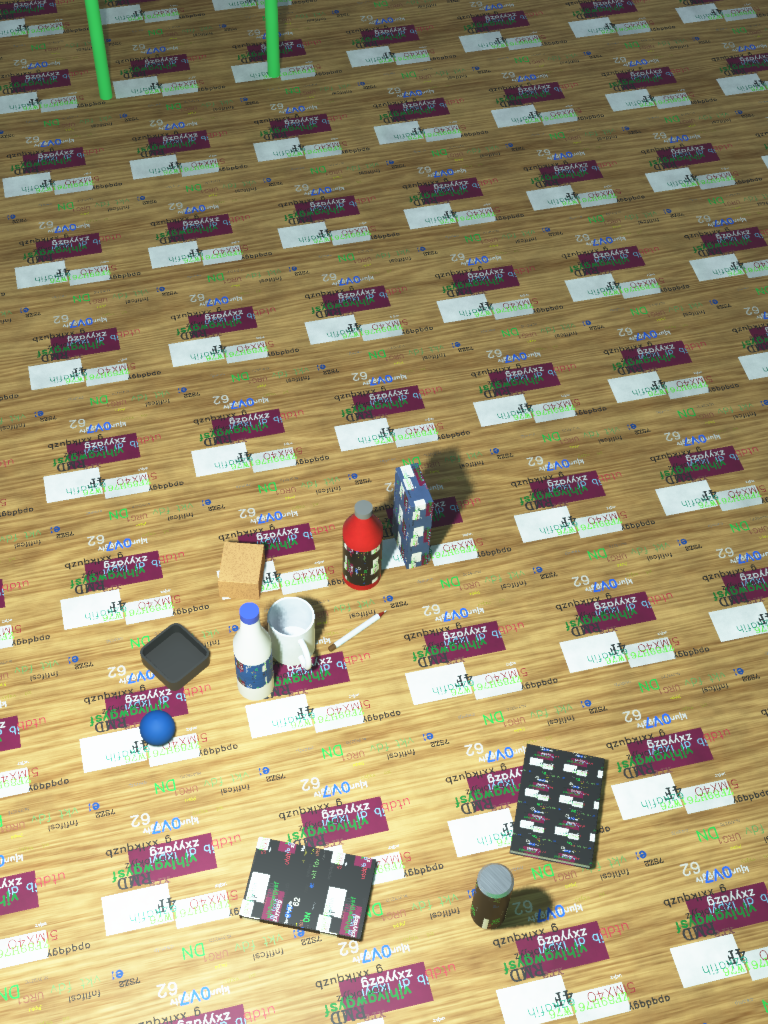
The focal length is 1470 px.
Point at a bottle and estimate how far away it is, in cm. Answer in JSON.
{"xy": [253, 655], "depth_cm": 228.1}
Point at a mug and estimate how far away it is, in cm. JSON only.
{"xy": [292, 631], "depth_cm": 247.0}
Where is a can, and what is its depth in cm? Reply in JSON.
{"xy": [492, 895], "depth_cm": 207.8}
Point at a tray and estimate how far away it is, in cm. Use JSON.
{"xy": [175, 656], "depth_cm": 243.7}
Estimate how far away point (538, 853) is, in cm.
224.2
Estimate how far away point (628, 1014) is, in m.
2.118
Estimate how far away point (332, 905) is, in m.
2.186
